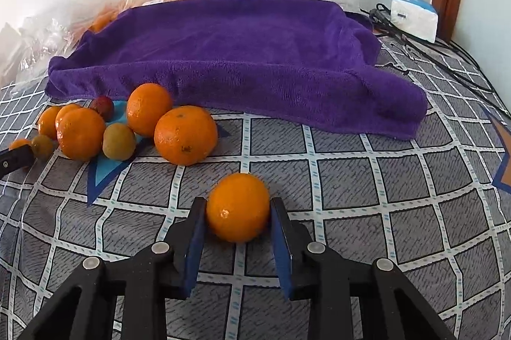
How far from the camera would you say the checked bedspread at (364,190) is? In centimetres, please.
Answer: 12.4 cm from the camera.
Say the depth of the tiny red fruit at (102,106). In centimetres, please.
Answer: Its depth is about 17.9 cm.
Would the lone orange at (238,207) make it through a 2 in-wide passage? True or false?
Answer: true
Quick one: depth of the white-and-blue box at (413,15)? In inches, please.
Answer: It's 10.0 in away.
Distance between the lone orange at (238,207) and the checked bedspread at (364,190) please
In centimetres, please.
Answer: Around 8.0 cm.
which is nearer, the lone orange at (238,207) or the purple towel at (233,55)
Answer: It looks like the lone orange is nearer.
